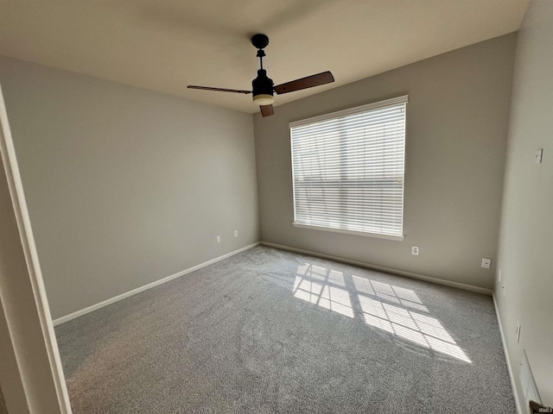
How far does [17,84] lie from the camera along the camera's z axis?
208 cm

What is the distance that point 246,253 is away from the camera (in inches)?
163

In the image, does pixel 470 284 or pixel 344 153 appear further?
pixel 344 153

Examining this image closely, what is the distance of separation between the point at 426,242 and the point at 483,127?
1351mm

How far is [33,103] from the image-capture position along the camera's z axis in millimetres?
2158

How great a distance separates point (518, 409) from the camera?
1.33 meters

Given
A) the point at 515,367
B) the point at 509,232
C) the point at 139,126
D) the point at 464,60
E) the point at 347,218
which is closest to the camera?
the point at 515,367

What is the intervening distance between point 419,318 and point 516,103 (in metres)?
2.06

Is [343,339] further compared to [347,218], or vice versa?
[347,218]

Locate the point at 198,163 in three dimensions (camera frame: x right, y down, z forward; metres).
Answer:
(-1.18, -0.66, 3.48)

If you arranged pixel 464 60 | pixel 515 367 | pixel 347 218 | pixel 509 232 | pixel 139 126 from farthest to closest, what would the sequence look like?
pixel 347 218 > pixel 139 126 > pixel 464 60 > pixel 509 232 > pixel 515 367

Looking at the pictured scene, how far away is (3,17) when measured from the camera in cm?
160

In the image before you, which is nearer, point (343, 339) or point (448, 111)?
point (343, 339)

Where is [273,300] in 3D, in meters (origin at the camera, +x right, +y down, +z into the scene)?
(-0.03, 1.05, 2.57)

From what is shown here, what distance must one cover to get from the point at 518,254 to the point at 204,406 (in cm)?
231

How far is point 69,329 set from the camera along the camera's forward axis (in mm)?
2262

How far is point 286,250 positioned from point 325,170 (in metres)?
1.62

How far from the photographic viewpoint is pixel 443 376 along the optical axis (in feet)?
5.16

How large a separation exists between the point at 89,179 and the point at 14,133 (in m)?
0.66

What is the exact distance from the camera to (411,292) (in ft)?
8.53

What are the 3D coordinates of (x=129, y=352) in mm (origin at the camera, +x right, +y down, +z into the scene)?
(-1230, 1215, 1922)

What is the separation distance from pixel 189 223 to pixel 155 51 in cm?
215

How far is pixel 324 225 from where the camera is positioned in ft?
12.1
